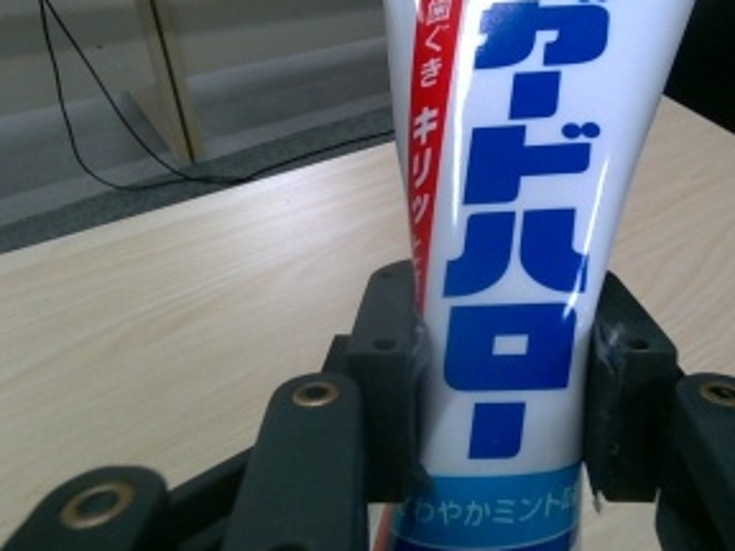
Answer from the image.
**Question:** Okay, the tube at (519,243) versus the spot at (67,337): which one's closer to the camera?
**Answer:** the tube at (519,243)

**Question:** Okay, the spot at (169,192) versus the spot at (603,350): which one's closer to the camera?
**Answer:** the spot at (603,350)

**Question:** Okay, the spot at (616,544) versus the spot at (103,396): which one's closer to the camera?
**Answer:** the spot at (616,544)

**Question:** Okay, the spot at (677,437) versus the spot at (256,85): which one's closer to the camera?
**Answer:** the spot at (677,437)

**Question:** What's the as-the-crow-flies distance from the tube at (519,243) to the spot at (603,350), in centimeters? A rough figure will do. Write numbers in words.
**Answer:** two centimetres

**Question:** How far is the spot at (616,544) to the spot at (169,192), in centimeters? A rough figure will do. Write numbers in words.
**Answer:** one hundred forty-three centimetres

